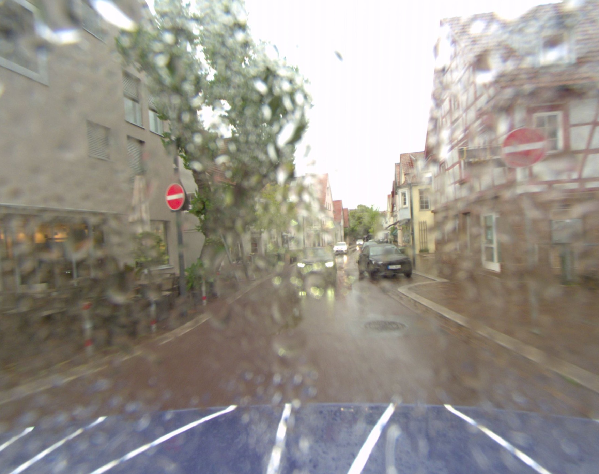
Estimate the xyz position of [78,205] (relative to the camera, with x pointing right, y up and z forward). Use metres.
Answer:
(-8.09, 1.15, 11.11)

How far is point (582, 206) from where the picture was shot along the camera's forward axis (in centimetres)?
940

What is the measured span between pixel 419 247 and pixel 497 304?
17.2 metres

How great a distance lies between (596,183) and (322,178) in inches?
2056

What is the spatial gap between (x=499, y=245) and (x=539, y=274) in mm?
1747

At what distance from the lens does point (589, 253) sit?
9.42 m

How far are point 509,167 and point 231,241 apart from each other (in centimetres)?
1029

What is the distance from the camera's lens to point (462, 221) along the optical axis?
13758 millimetres

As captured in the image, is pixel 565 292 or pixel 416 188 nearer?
pixel 565 292

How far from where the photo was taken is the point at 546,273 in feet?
30.9

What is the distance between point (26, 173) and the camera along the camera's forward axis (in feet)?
31.3

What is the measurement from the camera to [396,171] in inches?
1653

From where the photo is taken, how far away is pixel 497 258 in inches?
430

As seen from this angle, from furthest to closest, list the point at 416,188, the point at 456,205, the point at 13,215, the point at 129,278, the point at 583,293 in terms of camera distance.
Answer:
the point at 416,188
the point at 456,205
the point at 13,215
the point at 583,293
the point at 129,278

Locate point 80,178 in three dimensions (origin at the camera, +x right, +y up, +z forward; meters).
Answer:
(-8.11, 2.16, 11.31)

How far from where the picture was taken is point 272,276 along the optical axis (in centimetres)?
1663

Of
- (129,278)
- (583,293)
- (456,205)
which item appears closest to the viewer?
(129,278)

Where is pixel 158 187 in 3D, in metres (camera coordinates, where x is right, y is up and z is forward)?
(-7.00, 2.43, 15.27)

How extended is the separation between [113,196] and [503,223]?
1444 centimetres

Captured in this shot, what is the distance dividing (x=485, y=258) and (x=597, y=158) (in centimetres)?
434

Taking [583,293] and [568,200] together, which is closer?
[583,293]

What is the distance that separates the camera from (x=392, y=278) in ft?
46.5

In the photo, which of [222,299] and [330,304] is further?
[222,299]
